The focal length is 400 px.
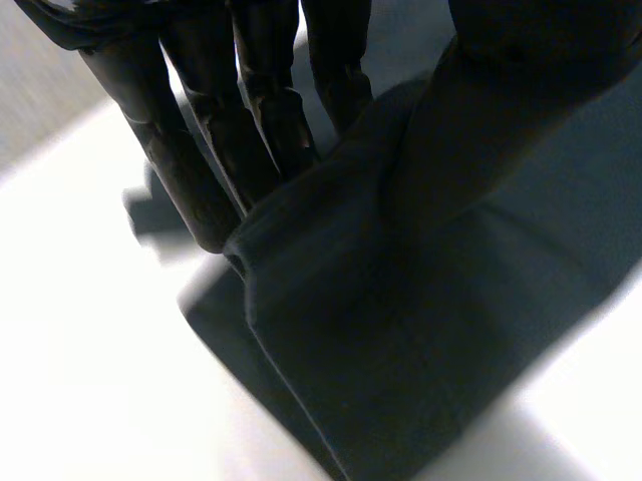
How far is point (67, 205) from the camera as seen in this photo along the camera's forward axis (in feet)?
1.408

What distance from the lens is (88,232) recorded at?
14.63 inches

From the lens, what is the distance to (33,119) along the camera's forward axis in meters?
0.564

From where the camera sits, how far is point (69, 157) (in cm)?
51.9

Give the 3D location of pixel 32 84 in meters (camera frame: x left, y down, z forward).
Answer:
(0.400, -0.220, 0.539)

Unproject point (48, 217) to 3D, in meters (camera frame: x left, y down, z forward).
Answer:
(0.298, -0.028, 0.425)

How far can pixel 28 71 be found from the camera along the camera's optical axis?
0.526m

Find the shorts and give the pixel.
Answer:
(401,331)

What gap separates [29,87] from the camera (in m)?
0.539

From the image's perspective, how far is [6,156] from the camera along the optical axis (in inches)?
22.94

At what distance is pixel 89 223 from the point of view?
383mm
